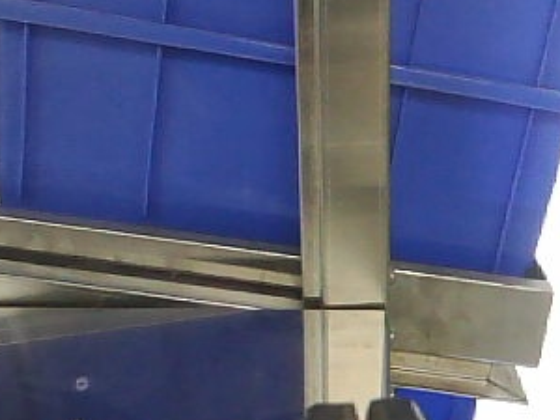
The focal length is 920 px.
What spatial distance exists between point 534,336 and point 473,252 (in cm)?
8.5

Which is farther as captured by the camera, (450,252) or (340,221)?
(450,252)

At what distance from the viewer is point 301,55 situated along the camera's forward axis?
24.44 inches

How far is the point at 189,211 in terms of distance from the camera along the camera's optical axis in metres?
0.756

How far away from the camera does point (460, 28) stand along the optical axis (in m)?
0.697

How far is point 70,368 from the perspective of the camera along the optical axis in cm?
57.9

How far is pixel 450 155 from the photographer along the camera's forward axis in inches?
28.58

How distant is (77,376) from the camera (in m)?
0.568

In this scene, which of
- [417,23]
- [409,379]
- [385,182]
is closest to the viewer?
[385,182]

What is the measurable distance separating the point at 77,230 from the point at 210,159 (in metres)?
0.115

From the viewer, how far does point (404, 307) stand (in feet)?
2.358

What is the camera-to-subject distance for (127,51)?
0.722 metres

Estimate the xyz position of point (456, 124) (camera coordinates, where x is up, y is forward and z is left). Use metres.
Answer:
(0.068, 0.717, -0.138)

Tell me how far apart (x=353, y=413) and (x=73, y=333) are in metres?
0.527

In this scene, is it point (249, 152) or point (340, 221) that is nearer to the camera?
point (340, 221)

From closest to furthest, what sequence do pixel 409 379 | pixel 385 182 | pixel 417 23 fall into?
pixel 385 182
pixel 417 23
pixel 409 379

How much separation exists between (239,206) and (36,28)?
0.203m

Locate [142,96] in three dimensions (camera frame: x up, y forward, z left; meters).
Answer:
(0.088, 0.733, 0.106)

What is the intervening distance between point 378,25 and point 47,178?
31.0 centimetres

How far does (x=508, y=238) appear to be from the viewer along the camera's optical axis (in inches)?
29.17

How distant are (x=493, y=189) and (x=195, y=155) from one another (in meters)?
0.240

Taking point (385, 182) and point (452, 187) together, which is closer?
point (385, 182)

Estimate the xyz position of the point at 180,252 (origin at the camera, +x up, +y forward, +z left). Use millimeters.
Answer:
(-34, 721, 77)
